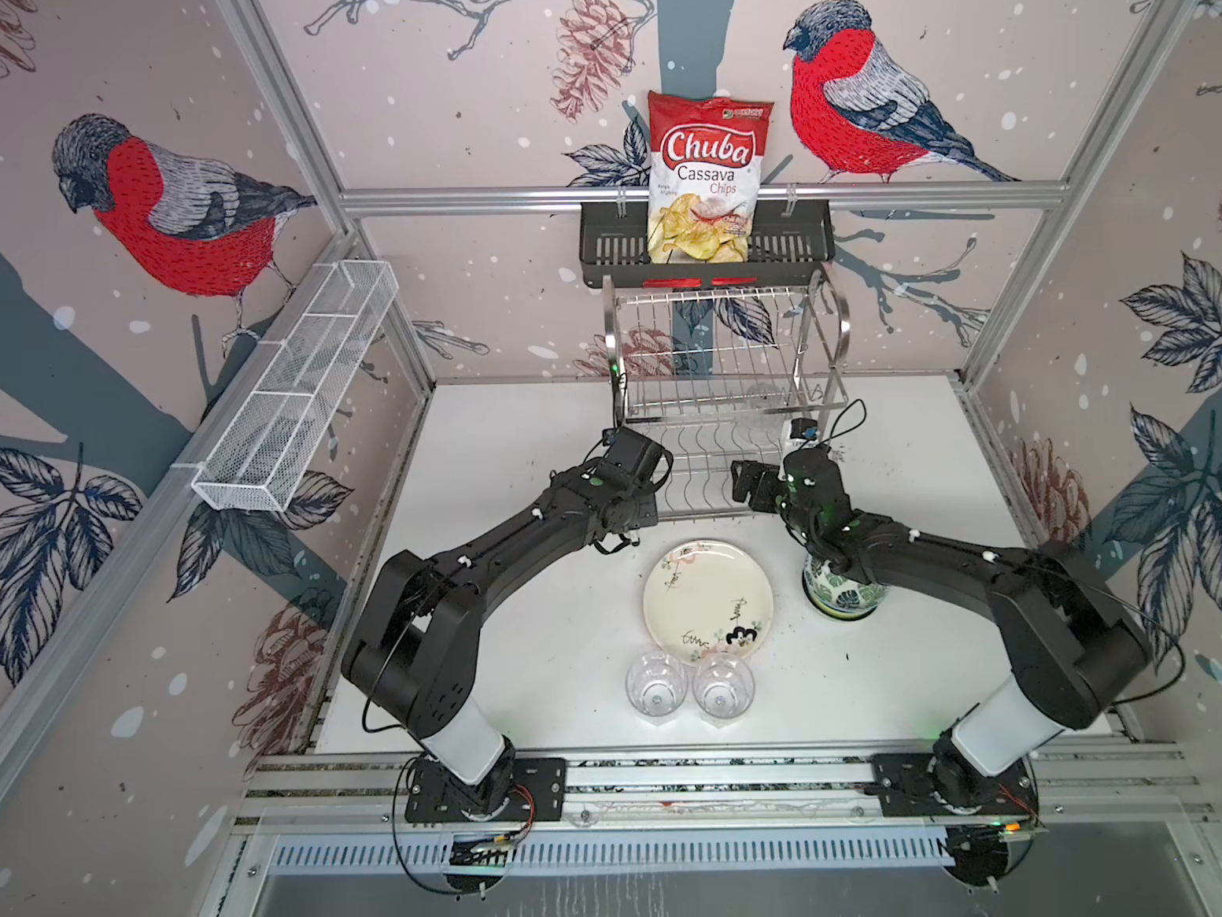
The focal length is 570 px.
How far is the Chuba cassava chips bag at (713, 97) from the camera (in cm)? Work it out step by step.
Endpoints: (649, 90), (777, 104)
Physical span: about 19.0 cm
Span in the image = sqrt((777 - 649)^2 + (104 - 90)^2) = 129 px
Distance = focal length * physical span / span in the image = 570 * 19.0 / 129 = 84.0 cm
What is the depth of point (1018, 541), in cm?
99.0
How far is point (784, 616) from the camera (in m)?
0.90
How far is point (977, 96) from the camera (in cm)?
86.5
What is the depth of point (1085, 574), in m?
0.49
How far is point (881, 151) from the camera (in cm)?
92.3
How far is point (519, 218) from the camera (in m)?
1.01
